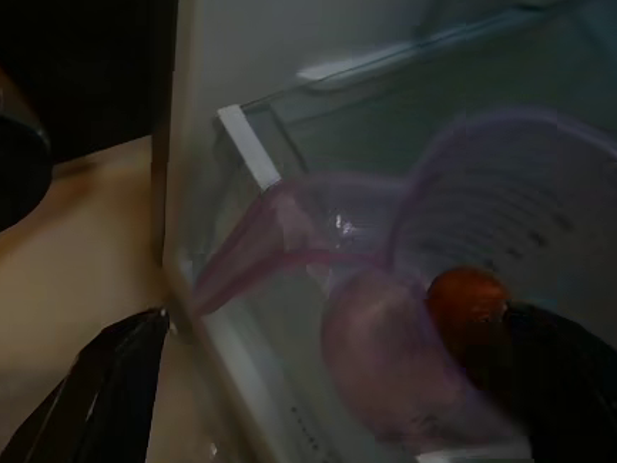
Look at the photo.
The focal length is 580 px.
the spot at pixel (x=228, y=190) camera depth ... 32.4 cm
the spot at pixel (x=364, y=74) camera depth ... 28.6 cm
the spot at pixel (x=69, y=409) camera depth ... 7.7 cm
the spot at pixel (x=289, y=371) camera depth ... 44.8 cm
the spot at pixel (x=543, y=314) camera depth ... 10.7 cm
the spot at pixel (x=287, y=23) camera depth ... 24.1 cm
